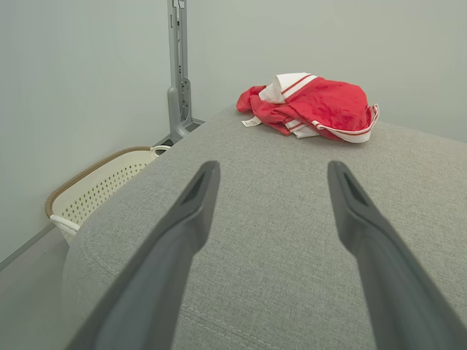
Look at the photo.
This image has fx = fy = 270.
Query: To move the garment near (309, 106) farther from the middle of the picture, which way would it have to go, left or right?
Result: right
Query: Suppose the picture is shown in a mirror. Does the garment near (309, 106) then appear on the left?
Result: yes
